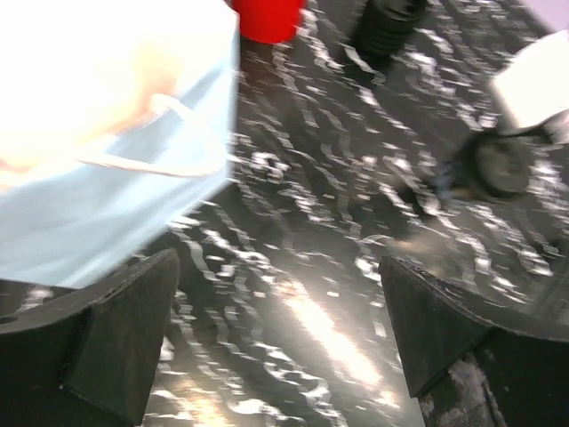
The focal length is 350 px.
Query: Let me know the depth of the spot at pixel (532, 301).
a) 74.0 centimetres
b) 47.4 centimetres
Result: b
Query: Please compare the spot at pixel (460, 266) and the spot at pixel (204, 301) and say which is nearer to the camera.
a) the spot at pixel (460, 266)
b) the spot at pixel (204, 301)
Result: b
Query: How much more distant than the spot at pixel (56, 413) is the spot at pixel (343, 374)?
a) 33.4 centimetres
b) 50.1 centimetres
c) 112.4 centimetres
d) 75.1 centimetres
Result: a
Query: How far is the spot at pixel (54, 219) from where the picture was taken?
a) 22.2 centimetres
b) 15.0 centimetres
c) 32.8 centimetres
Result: a
